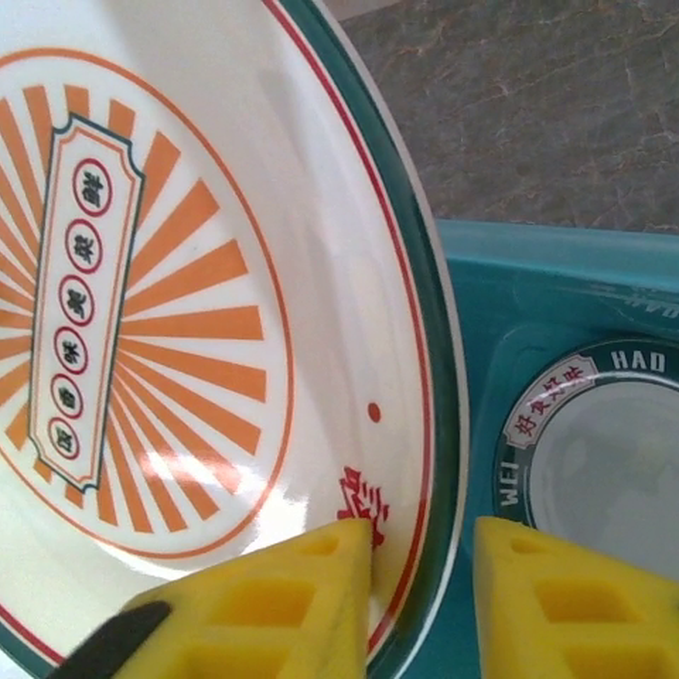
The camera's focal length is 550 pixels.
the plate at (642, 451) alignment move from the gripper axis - 4.8 inches to the right / 4.8 inches down
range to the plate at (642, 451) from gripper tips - 9.8 inches
